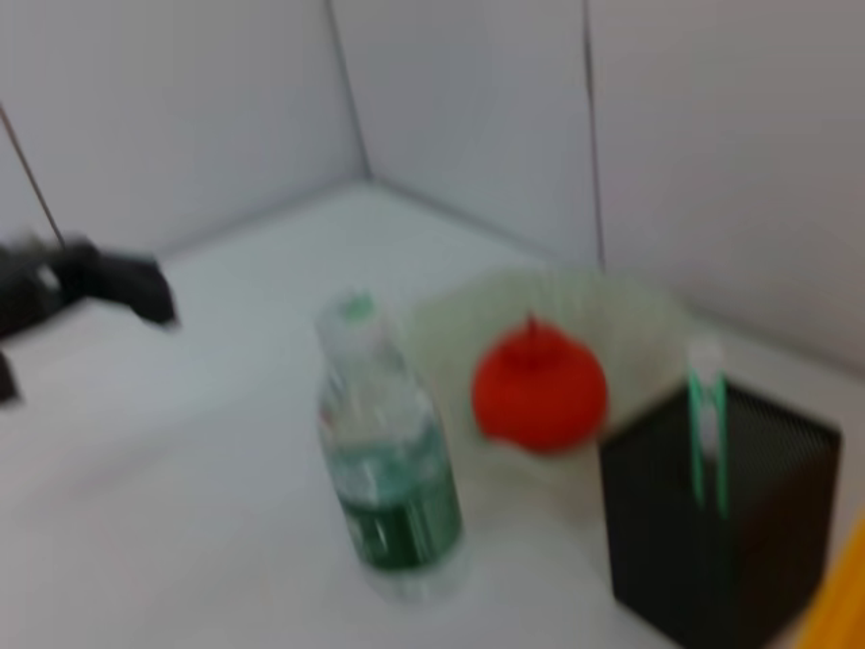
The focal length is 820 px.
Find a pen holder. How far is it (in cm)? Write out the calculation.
Position in the image: (719, 584)
Edge pixels: (606, 515), (830, 515)
Size in pixels = 830 - 606 = 224 px
Physical size ≈ 9.5 cm
Distance = focal length × physical size / size in pixels = 820 × 9.5 / 224 = 34.8 cm
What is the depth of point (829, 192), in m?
0.483
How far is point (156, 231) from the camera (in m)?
0.867
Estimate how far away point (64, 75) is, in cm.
76.0
